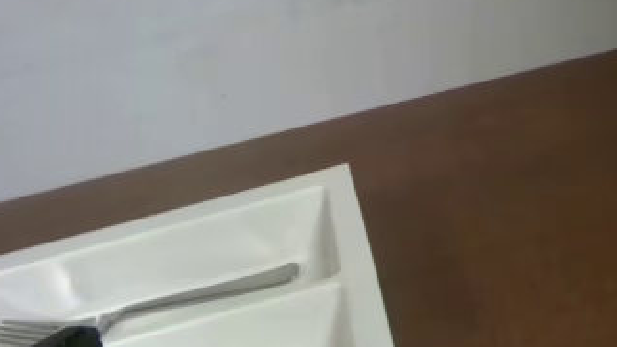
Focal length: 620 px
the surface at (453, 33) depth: 59 cm
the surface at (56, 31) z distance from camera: 59 cm
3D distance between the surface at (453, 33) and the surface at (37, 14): 38 cm
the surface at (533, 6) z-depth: 58 cm
